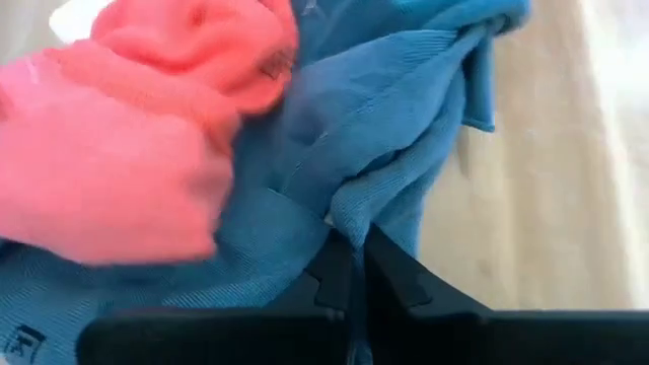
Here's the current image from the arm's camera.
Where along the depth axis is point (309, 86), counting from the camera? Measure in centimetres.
about 9.9 centimetres
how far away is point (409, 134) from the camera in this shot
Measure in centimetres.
about 9.5 centimetres
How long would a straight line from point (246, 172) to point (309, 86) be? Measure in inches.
about 1.4 inches
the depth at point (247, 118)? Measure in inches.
about 4.3 inches
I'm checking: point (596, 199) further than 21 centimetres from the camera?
nope
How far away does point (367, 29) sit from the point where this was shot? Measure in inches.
about 4.5 inches
